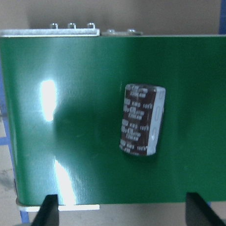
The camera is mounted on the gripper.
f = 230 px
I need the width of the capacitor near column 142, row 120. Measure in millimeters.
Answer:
33
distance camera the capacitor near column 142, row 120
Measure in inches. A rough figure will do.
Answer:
7
